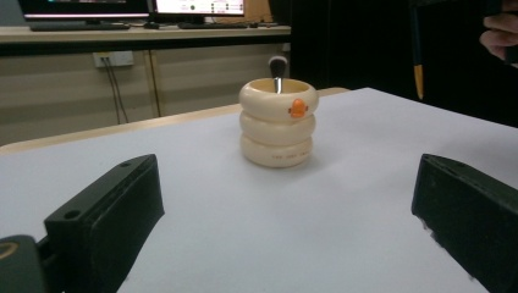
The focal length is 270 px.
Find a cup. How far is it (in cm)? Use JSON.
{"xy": [279, 125], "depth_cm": 31.5}
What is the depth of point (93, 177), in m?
0.317
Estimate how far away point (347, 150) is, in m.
0.394
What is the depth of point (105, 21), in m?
1.524
